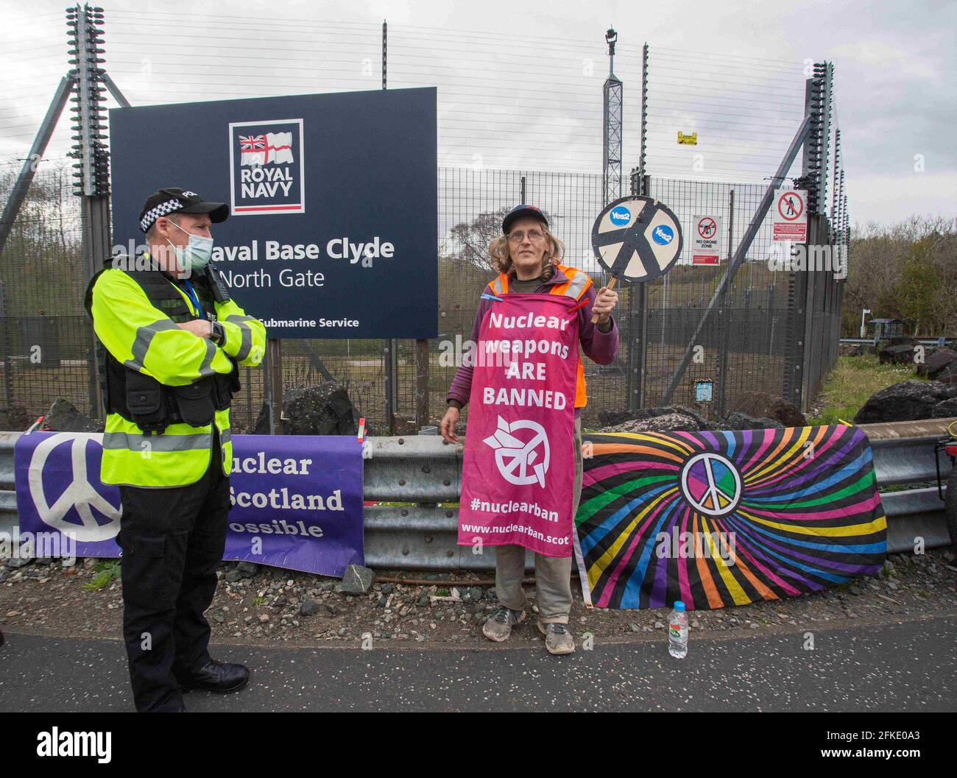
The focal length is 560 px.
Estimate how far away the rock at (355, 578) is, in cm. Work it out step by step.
Edges: (341, 580), (374, 580)
Physical span ≈ 20.3 cm
Apparent span = 374 − 341 = 33 px
Distance from the camera = focal length × physical span ÷ apparent span = 560 × 20.3 ÷ 33 = 344.5 cm
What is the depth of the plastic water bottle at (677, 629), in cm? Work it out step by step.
Edges: (680, 600), (676, 658)
Physical span ≈ 30.3 cm
Apparent span = √((680 − 676)² + (658 − 600)²) = 58 px
Distance from the camera = focal length × physical span ÷ apparent span = 560 × 30.3 ÷ 58 = 292.6 cm
